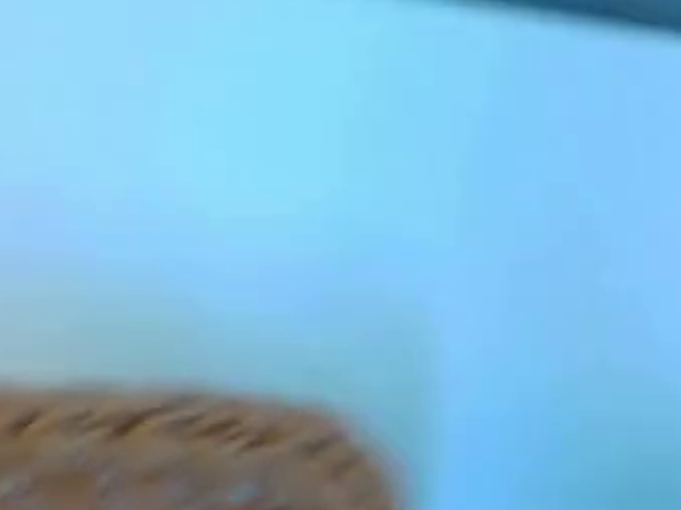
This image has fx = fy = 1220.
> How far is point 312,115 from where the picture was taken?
about 46.7 cm
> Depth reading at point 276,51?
about 47.8 cm
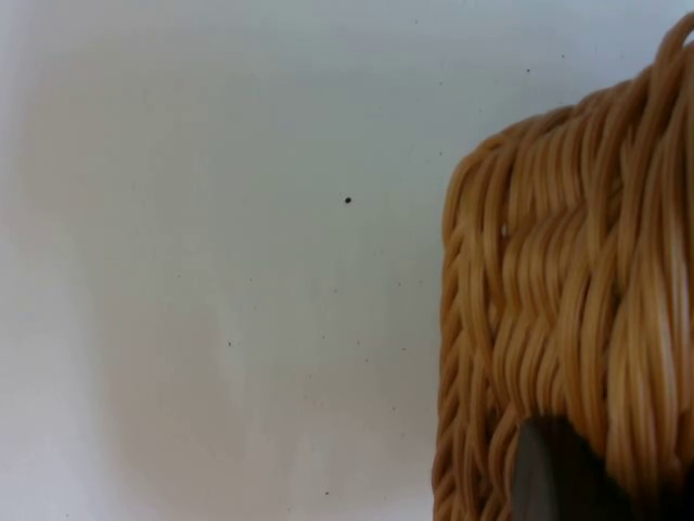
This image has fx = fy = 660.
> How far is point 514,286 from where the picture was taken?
about 12.9 cm
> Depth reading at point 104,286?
about 22.0 cm
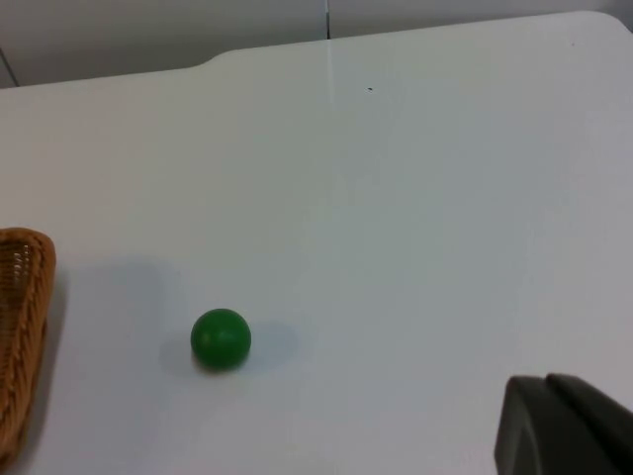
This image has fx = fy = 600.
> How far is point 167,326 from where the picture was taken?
about 47.6 cm
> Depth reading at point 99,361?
about 45.9 cm
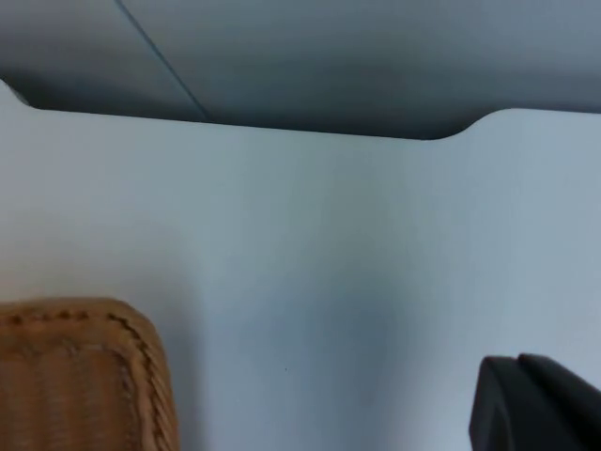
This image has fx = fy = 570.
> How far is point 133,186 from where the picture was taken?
about 47.0 cm
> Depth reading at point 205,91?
about 54.0 cm
